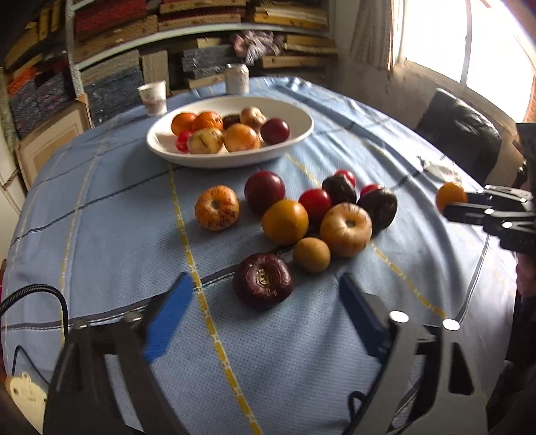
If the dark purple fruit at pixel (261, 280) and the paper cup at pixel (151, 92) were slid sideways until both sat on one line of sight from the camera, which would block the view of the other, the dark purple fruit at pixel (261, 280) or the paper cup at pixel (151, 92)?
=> The dark purple fruit.
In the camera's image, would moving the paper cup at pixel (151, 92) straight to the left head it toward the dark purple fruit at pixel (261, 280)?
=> No.
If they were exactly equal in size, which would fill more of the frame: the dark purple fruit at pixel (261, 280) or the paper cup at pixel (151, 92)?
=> The dark purple fruit.
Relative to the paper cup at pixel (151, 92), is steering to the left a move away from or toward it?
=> Toward.
